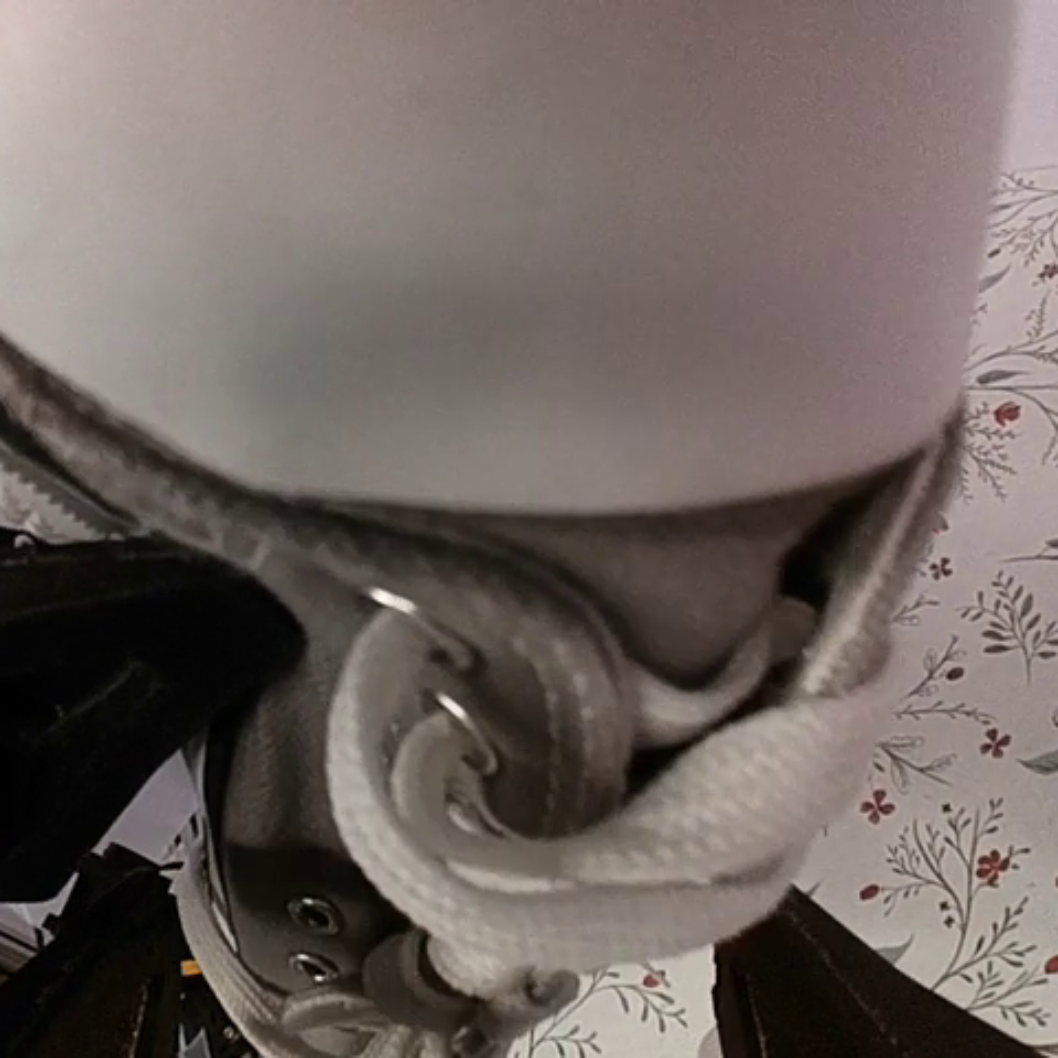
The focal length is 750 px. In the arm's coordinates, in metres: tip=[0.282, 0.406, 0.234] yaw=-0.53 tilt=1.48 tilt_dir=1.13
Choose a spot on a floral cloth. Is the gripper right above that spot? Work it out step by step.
Floral cloth: at (984, 865)
Spot straight below the gripper: (445, 909)
Offset right in the image ≈ 0.057 m
Offset up in the image ≈ 0.052 m
Image right, in the arm's axes = (cos(yaw), sin(yaw)) = (cos(-0.53), sin(-0.53)) = (0.863, -0.506)
Image up, in the arm's axes = (-sin(yaw), cos(yaw)) = (0.506, 0.863)
Move = offset right * image right + offset up * image up = 0.057 * (0.863, -0.506) + 0.052 * (0.506, 0.863) = (0.076, 0.016) m
New position = tip + move = (0.282, 0.406) + (0.076, 0.016) = (0.358, 0.422) m
Length of the move = sqrt(0.076^2 + 0.016^2) = 0.078 m
Lined up (within 0.02 m)? 0.078 >= 0.02, so no
